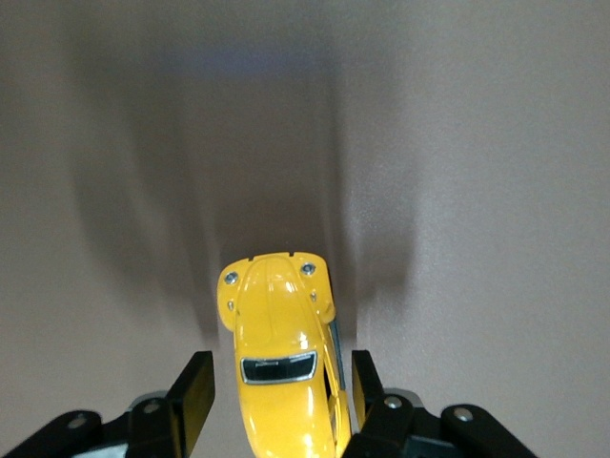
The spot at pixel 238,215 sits 16 cm from the camera.
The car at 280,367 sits 12 cm from the camera.
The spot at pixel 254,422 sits 13 cm from the camera.
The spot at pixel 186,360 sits 18 cm from the camera.
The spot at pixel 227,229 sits 16 cm from the camera.
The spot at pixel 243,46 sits 14 cm from the camera.
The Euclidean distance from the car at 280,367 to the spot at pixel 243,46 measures 12 cm.
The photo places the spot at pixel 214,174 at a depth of 15 cm.
